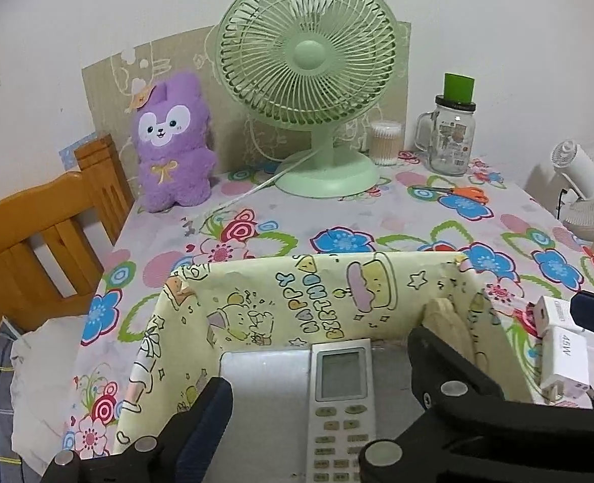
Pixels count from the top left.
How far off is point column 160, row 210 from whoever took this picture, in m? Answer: 0.483 meters
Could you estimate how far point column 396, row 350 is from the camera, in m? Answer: 0.224 meters
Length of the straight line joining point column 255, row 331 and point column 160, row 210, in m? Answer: 0.353 meters
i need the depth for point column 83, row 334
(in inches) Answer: 11.2 inches
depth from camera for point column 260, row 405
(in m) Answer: 0.201 meters
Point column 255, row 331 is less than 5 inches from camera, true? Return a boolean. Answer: False
